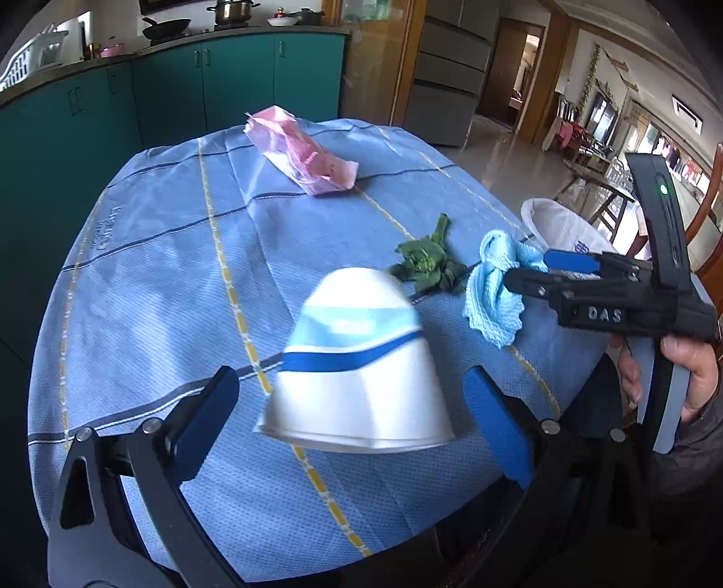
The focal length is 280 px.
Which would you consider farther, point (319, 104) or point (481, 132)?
point (481, 132)

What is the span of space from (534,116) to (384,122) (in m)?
3.51

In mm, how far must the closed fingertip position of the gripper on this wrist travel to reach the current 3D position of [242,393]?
62

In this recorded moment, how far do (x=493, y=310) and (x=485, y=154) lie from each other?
8.063 feet

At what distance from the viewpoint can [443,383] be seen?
0.15 m

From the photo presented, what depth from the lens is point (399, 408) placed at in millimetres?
105

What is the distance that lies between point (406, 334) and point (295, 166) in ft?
0.62

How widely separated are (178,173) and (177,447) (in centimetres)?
35.0

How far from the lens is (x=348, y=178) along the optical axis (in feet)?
0.89

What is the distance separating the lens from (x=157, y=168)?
0.949ft

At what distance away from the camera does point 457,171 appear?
1.203 ft

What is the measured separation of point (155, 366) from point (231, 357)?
5.2 centimetres

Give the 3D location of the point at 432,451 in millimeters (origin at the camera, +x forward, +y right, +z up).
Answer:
(127, 44, -86)

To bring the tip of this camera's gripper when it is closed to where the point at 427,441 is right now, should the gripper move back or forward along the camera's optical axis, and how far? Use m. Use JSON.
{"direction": "back", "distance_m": 0.032}

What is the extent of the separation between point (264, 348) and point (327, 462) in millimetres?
75

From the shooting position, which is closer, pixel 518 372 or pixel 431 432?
pixel 431 432

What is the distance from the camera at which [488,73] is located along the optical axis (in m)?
3.13

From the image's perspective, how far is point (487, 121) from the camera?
3344mm

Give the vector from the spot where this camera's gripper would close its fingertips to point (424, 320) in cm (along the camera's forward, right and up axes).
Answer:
(5.3, 5.0, 1.5)

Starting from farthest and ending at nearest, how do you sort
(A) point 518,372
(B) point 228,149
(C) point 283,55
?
1. (C) point 283,55
2. (B) point 228,149
3. (A) point 518,372

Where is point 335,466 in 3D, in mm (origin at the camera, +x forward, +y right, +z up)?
(119, -7, -87)

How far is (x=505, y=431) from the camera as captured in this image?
0.07m

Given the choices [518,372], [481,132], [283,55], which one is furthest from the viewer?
[481,132]

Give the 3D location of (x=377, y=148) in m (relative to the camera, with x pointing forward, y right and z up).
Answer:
(0.381, 0.042, 0.217)

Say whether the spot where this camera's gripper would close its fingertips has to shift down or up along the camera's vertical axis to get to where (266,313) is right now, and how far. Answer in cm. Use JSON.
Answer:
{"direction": "up", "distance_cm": 2.1}

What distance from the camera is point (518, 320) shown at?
17.4 cm

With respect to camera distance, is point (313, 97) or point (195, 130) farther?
point (313, 97)
